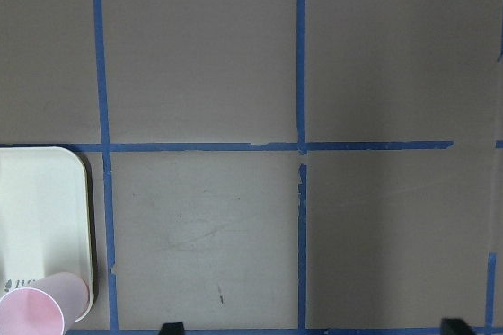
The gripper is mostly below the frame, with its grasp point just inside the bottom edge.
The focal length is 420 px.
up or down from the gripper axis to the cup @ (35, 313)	Down.
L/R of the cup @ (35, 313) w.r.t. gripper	Left.
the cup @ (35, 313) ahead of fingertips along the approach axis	304 mm.
